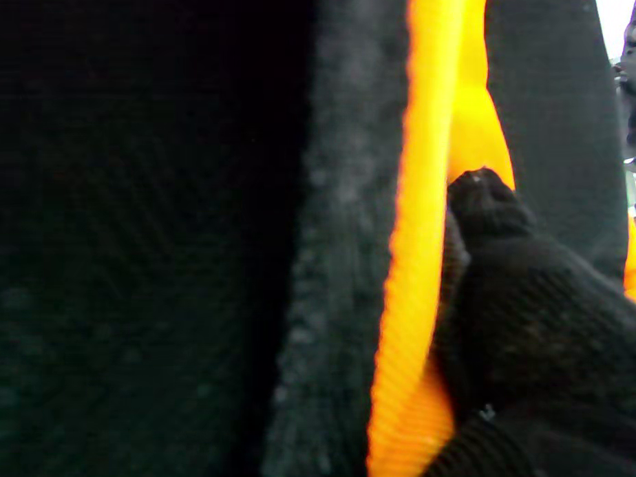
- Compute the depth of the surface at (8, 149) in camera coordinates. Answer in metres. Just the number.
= 0.064
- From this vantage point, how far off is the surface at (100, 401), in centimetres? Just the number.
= 6.5
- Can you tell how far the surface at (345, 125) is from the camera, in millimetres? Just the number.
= 74
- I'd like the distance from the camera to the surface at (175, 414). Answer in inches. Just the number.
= 2.6
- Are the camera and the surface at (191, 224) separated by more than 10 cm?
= no
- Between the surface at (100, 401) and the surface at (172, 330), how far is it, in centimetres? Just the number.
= 1.7
